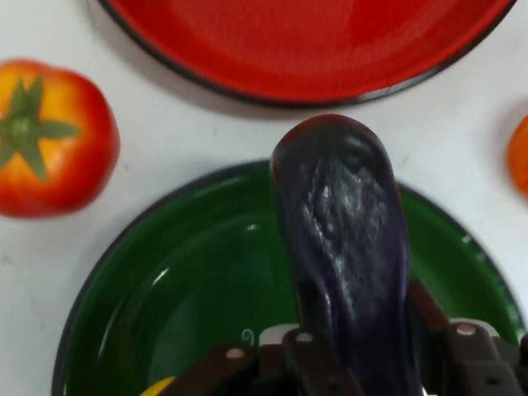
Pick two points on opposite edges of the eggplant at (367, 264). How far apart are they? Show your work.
Actual size ≈ 3.5 cm
Opposite edges: (293, 281), (408, 255)
Apparent size = sqrt((408 - 293)^2 + (281 - 255)^2) = 118 px
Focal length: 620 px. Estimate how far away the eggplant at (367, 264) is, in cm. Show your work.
Distance = focal length * actual size / apparent size = 620 * 3.5 / 118 = 18.4 cm
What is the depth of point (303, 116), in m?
0.32
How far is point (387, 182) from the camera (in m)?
0.19
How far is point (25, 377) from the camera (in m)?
0.31
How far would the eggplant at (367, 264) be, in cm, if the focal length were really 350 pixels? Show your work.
Distance = focal length * actual size / apparent size = 350 * 3.5 / 118 = 10.4 cm
